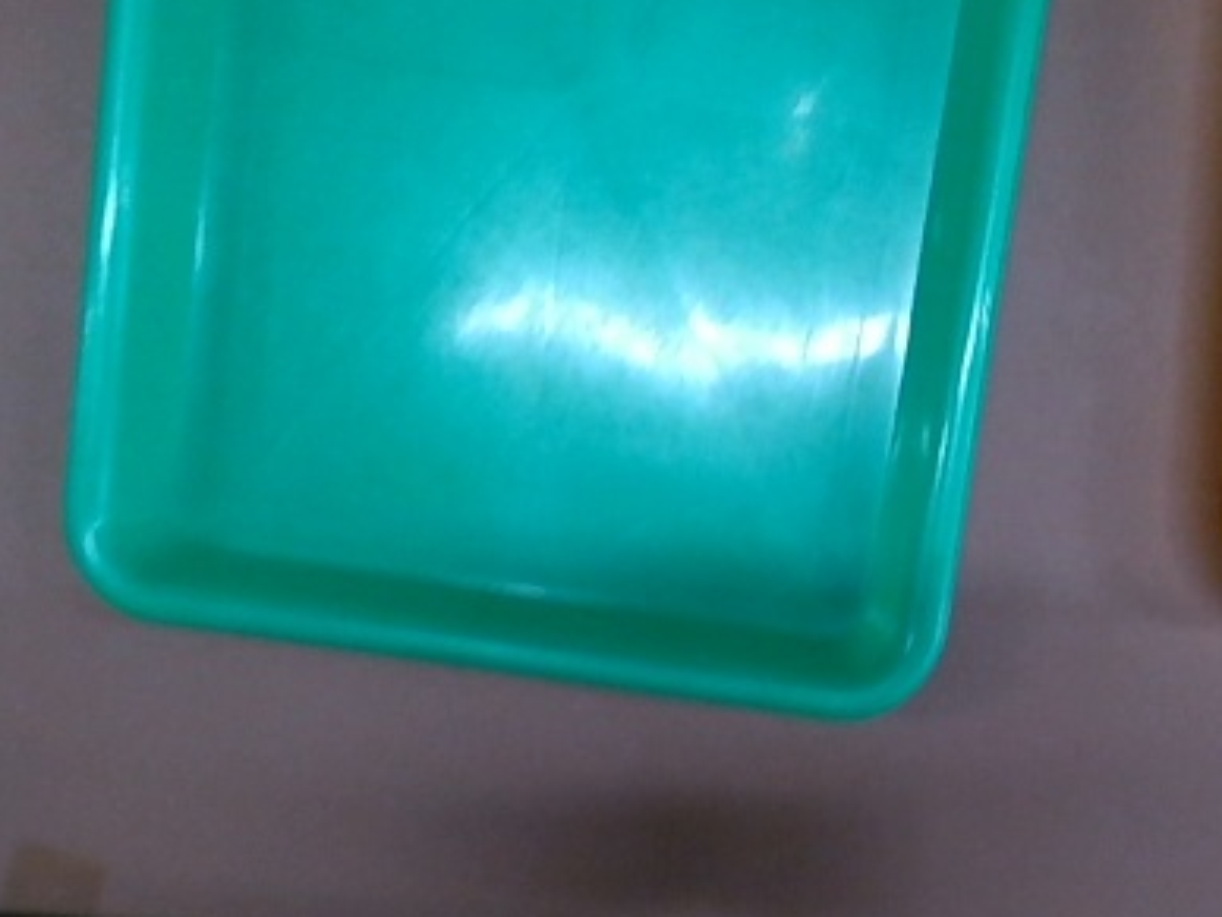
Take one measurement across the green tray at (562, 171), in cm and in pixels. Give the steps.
Physical size ~ 25.2 cm
Opposite edges: (99, 198), (1000, 275)
Apparent size = sqrt((1000 - 99)**2 + (275 - 198)**2) = 904 px
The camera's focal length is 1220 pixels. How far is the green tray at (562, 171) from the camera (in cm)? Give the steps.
Depth = focal length * physical size / apparent size = 1220 * 25.2 / 904 = 34.0 cm
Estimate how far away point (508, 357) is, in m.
0.362
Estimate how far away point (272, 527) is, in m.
0.366
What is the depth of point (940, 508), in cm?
34.9
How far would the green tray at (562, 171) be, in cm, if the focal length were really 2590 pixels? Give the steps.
Depth = focal length * physical size / apparent size = 2590 * 25.2 / 904 = 72.2 cm
